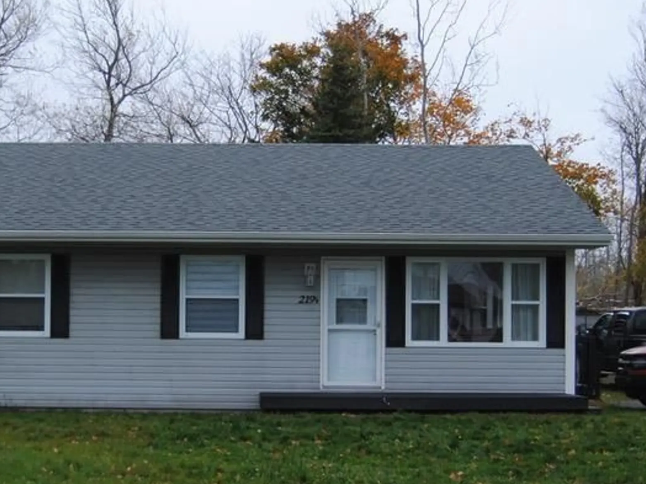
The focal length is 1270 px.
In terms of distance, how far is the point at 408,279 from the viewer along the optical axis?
20.4 m

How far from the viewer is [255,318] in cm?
1994

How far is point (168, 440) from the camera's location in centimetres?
1633

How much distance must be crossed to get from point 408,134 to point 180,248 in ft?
87.8

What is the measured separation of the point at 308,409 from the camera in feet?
63.5

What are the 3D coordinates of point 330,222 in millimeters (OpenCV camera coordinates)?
(103, -297, 19999)

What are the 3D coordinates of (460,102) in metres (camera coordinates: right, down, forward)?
(4.87, -4.99, 46.44)

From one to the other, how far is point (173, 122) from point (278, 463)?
34.5 meters

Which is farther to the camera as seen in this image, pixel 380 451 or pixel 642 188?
pixel 642 188

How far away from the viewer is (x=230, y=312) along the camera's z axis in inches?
789

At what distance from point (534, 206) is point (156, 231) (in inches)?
248

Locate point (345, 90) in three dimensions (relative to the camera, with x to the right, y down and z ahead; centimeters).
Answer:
(71, -491, 4151)

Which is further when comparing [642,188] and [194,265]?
[642,188]

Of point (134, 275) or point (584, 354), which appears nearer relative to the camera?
point (134, 275)

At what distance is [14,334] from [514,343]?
7842 millimetres

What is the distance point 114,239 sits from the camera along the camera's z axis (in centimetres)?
1921

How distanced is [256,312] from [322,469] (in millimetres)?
5444

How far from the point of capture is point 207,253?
65.7ft

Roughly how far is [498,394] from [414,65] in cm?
2826

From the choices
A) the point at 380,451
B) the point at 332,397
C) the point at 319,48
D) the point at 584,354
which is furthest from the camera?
the point at 319,48

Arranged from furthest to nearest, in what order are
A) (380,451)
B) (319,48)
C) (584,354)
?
1. (319,48)
2. (584,354)
3. (380,451)

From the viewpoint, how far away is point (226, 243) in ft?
64.3

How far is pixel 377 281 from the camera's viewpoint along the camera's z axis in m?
20.4
